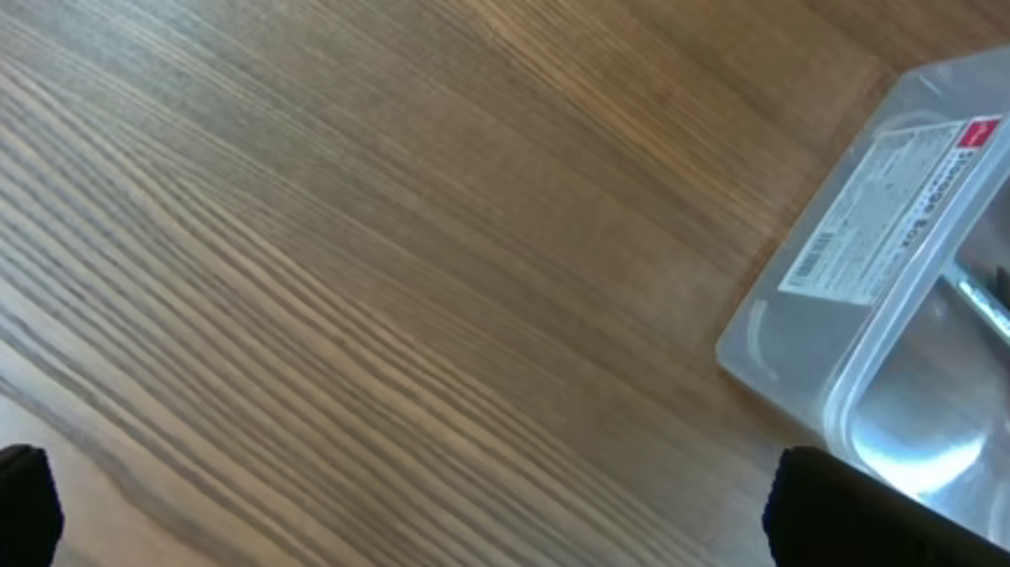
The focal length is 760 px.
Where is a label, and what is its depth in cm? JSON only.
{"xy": [915, 163], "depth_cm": 27.5}
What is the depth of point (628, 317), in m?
0.328
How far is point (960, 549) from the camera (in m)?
0.065
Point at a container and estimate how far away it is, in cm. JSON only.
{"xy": [853, 340], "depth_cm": 24.2}
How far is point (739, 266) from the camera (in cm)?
33.3
